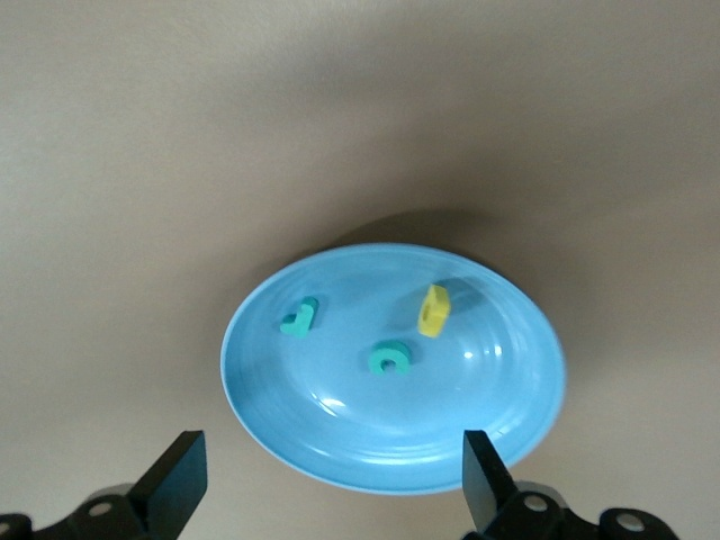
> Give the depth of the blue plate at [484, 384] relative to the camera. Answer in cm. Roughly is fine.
27 centimeters
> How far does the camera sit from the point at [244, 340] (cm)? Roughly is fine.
25 centimeters
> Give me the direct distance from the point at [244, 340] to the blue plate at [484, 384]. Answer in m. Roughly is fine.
0.15 meters
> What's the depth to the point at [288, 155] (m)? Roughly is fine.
0.21 meters
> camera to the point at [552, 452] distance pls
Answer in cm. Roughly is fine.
31 centimeters
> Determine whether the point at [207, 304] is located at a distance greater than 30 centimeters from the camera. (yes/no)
no
